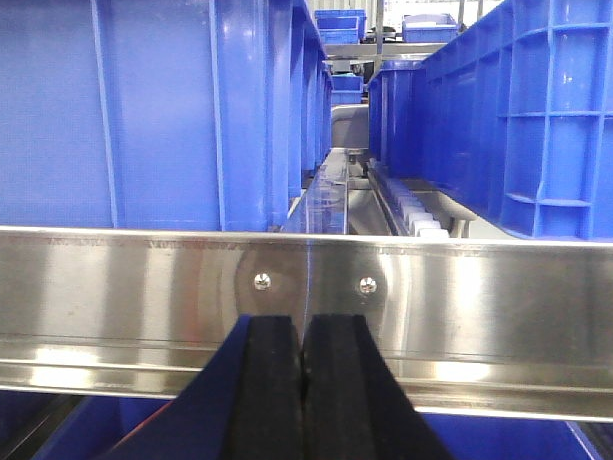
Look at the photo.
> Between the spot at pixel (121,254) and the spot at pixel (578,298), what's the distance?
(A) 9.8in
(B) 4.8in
A
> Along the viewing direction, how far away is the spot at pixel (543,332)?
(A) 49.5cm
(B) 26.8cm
B
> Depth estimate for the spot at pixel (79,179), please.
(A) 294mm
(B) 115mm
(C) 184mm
A
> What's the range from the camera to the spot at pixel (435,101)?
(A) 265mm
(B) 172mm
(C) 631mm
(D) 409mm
C
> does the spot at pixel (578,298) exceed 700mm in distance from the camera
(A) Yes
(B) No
B
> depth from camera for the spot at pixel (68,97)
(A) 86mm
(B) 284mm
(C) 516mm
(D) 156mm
B
